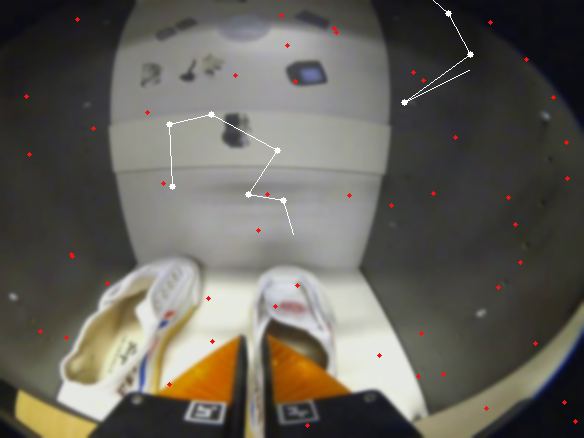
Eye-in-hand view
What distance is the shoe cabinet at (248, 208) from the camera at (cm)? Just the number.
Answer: 29.3
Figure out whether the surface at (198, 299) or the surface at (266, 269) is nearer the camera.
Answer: surface at (198, 299)
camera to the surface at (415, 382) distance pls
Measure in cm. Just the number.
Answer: 15.2
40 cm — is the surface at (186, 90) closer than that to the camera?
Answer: yes
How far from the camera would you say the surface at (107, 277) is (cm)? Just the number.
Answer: 22.2
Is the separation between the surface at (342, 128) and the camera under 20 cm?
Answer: no
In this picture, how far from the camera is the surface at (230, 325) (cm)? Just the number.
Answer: 22.6
